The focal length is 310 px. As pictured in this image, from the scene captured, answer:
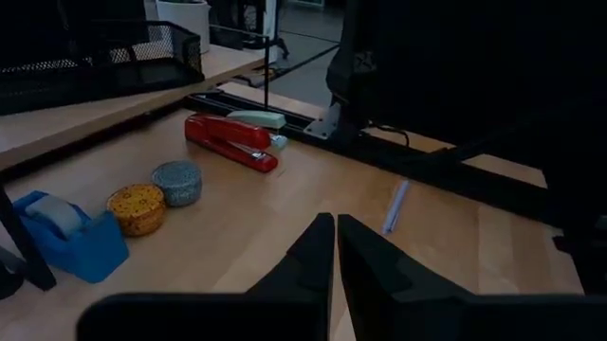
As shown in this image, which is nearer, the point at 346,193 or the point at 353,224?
the point at 353,224

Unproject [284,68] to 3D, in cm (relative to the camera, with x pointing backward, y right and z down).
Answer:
(-337.7, -23.9, -115.6)

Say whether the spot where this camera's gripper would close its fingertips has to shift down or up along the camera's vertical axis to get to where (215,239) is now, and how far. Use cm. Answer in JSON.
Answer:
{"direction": "down", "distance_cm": 6.2}

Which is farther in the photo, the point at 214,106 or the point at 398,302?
the point at 214,106

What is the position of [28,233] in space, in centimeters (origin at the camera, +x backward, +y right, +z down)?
(-27.9, -25.4, 5.5)

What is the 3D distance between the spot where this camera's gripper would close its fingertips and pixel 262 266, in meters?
0.263

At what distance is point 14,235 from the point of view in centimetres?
26.6

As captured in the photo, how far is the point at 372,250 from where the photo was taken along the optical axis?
0.247 feet

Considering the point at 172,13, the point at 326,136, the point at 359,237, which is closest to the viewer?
the point at 359,237

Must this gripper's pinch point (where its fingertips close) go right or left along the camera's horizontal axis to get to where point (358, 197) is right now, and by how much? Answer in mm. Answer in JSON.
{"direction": "right", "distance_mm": 72}

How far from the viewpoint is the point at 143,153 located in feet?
1.701

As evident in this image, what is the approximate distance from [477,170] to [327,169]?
26.8 cm

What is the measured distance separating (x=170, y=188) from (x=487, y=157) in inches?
23.41

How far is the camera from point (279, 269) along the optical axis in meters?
0.065

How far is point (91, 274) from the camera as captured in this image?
305 mm

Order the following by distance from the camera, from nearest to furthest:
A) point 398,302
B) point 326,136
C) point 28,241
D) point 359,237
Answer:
point 398,302, point 359,237, point 28,241, point 326,136

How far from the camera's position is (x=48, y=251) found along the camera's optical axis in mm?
305

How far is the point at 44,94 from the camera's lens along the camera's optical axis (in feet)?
1.034

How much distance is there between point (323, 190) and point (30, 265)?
35.4cm

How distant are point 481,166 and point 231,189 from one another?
1.529 feet

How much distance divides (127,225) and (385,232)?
12.54 inches

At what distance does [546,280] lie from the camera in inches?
14.69

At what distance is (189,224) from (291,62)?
11.318 ft

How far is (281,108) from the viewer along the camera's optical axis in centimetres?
71.1

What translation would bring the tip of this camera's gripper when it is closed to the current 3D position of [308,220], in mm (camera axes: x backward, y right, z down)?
(-312, -6, 45)

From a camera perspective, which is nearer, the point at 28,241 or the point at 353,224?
the point at 353,224

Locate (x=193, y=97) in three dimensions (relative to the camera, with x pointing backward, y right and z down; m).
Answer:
(-0.689, -0.252, -0.172)
